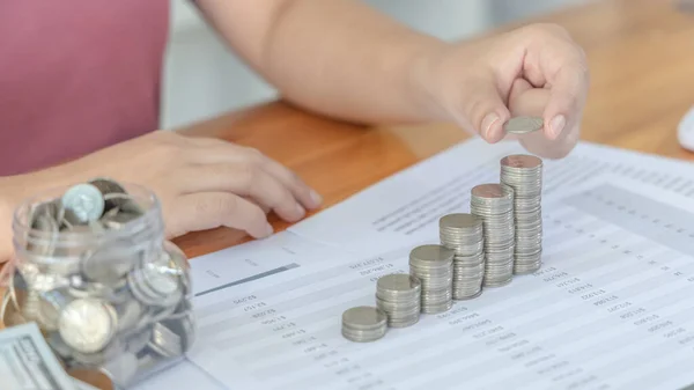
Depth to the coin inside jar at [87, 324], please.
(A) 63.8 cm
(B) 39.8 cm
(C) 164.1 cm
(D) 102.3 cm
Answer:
A
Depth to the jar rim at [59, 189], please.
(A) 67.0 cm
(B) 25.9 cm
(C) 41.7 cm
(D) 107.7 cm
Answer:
A
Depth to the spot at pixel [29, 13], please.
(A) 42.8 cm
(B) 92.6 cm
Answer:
B
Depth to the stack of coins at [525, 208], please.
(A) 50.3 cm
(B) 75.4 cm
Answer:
B
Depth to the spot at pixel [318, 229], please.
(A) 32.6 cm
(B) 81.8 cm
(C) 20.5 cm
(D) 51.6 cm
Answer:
B
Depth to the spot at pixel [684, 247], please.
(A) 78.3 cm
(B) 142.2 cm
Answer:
A
